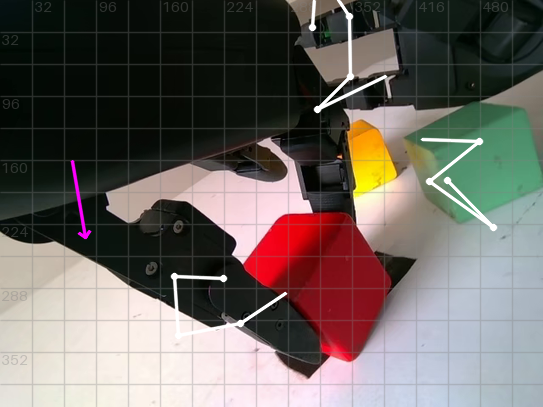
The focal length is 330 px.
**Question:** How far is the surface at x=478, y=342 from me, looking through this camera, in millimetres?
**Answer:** approximately 133 millimeters

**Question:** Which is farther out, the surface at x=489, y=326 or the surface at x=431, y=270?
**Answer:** the surface at x=431, y=270

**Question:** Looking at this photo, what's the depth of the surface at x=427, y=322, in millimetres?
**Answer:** approximately 151 millimeters

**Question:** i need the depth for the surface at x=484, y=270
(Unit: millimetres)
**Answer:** approximately 159 millimeters

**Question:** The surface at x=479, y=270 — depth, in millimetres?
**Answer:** approximately 160 millimeters

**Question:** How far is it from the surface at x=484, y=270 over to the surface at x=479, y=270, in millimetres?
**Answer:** approximately 2 millimeters

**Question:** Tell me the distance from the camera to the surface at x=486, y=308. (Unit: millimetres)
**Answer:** approximately 142 millimeters

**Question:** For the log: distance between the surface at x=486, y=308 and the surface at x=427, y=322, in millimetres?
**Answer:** approximately 25 millimeters

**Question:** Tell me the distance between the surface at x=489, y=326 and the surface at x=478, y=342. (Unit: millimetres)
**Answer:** approximately 9 millimeters

